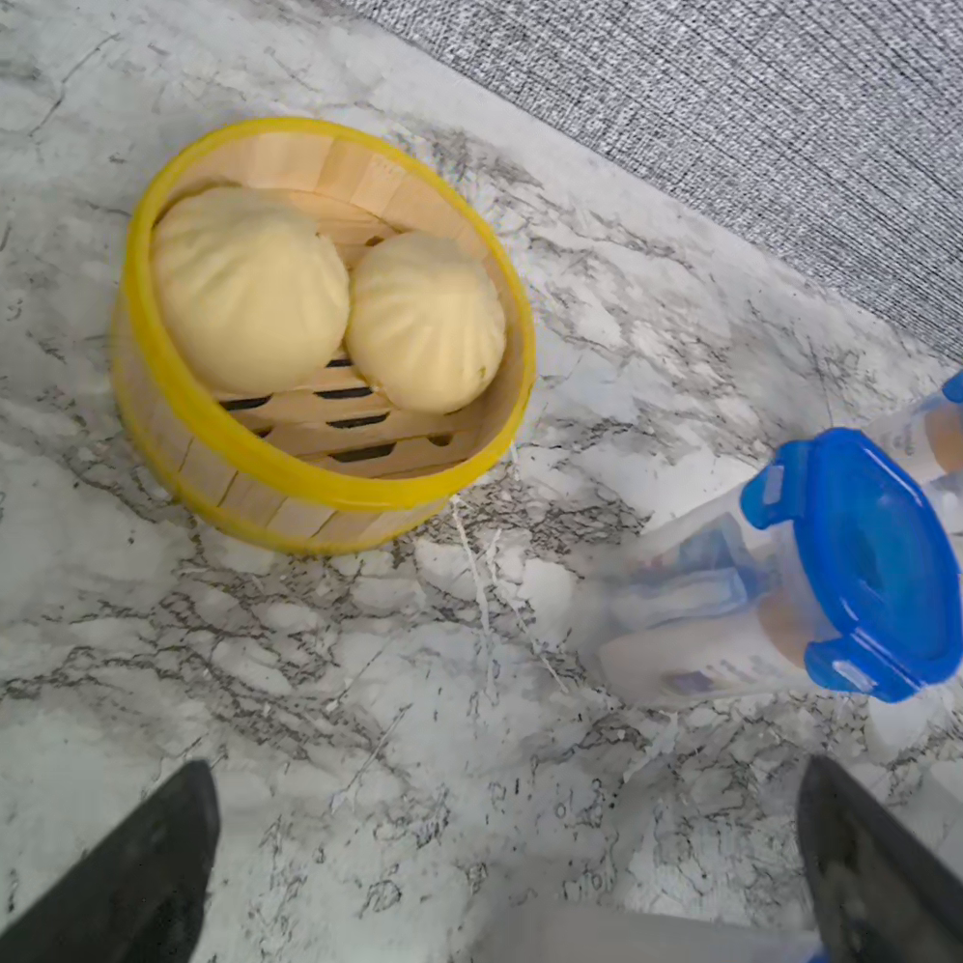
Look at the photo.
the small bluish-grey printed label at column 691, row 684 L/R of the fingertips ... right
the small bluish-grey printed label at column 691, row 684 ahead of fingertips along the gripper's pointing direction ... 133 millimeters
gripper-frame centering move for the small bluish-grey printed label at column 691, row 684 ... 81 millimeters right and 125 millimeters down
